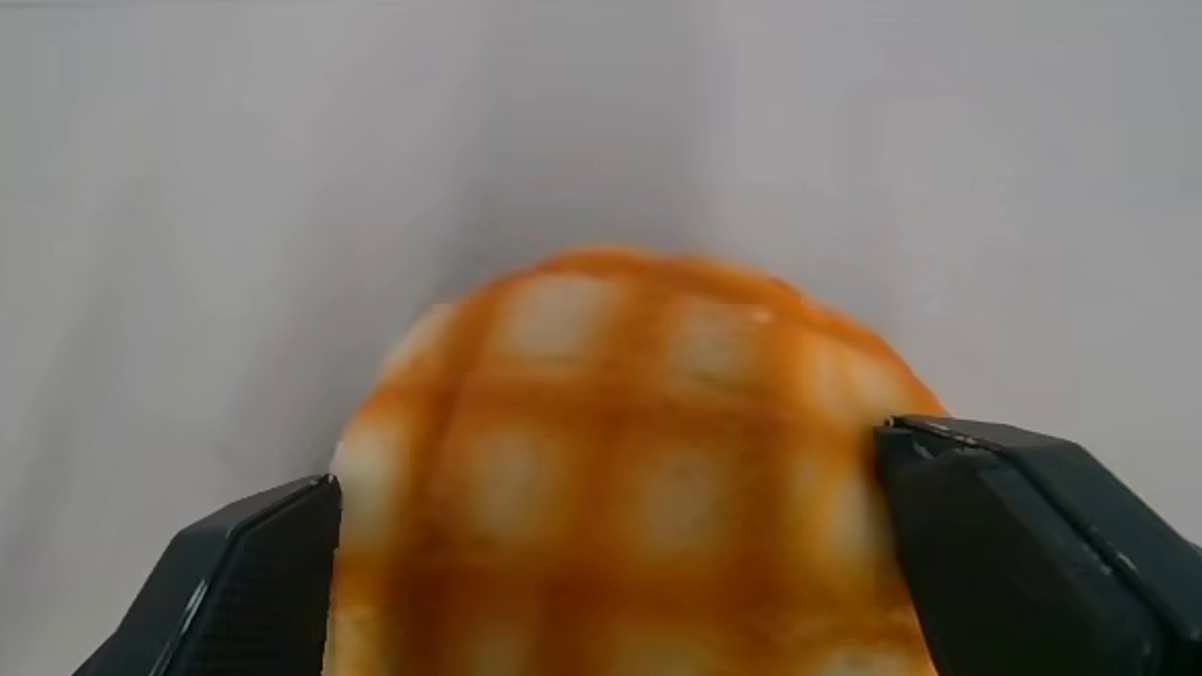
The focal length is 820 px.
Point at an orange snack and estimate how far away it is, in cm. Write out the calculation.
Location: (625, 573)
Edges: (335, 578), (891, 553)
Apparent size = √((891 - 335)² + (578 - 553)²) = 557 px
Physical size ≈ 6.2 cm
Distance = focal length · physical size / apparent size = 820 · 6.2 / 557 = 9.1 cm
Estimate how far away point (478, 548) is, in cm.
9.5
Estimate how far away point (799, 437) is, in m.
0.091
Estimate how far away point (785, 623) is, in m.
0.085
